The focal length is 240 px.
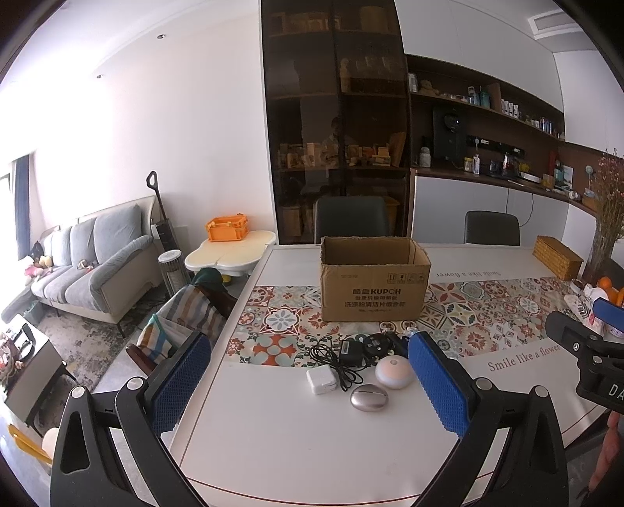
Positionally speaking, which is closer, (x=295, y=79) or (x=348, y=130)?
(x=295, y=79)

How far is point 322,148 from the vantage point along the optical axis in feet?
4.36

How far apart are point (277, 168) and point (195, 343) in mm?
1431

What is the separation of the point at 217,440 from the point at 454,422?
1.264 feet

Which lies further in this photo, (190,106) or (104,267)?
(190,106)

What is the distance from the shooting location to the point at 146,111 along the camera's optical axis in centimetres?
146.2

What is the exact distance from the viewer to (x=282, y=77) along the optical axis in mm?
1084

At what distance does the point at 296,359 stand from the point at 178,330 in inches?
11.23

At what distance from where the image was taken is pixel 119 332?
1493 mm

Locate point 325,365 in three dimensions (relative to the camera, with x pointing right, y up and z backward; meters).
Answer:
(0.028, -0.181, -0.406)

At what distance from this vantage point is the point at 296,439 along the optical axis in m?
0.30

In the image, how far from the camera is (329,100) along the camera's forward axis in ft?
3.80

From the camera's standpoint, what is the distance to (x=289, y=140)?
131.0 centimetres

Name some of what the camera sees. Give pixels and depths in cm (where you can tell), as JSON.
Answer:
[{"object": "grey sofa", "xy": [83, 287]}, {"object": "round pale pink dome-shaped light", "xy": [393, 371], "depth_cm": 37.4}, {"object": "tangled black cable", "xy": [351, 352]}, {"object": "silver oval pebble-shaped case", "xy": [369, 397], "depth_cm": 33.9}, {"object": "white square power adapter", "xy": [322, 381], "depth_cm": 37.4}]

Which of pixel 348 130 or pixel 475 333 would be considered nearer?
pixel 475 333

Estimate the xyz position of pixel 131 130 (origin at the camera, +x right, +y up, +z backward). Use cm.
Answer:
(-169.5, 127.9, -153.8)

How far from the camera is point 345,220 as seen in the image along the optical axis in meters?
1.20

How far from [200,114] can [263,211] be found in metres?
1.00
